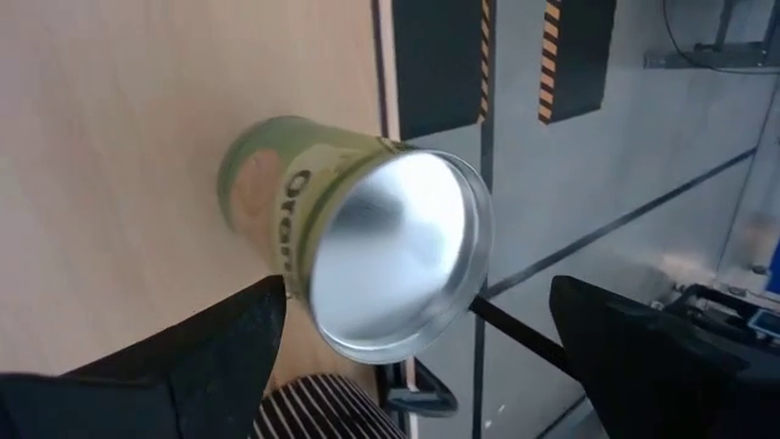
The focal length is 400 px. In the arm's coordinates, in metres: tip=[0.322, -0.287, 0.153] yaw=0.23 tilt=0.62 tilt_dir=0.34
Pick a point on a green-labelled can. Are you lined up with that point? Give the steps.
Green-labelled can: at (367, 232)
Where the gripper would land if lowered vertically: (399, 274)
Offset right in the image ~ -0.012 m
Offset up in the image ~ 0.015 m
Image right, in the arm's axes = (cos(yaw), sin(yaw)) = (cos(0.23), sin(0.23)) = (0.974, 0.228)
Image up, in the arm's axes = (-sin(yaw), cos(yaw)) = (-0.228, 0.974)
Move = offset right * image right + offset up * image up = -0.012 * (0.974, 0.228) + 0.015 * (-0.228, 0.974) = (-0.015, 0.012) m
Goal = tip + move = (0.322, -0.287) + (-0.015, 0.012) = (0.307, -0.275) m
Distance to move = sqrt((-0.015)**2 + 0.012**2) = 0.019 m
Lined up (within 0.02 m)? 0.019 < 0.02, so yes
